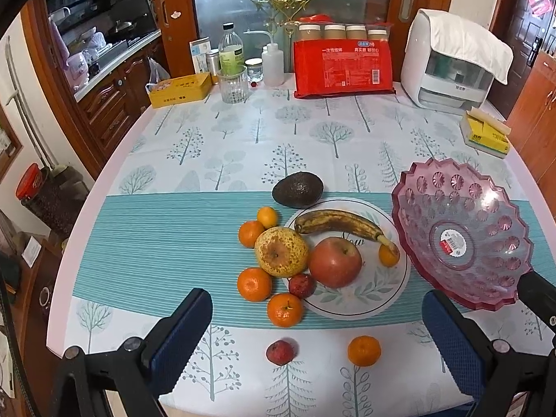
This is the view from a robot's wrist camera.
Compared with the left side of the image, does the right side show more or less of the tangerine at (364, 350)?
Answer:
more
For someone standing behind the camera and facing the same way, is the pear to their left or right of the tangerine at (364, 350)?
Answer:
left
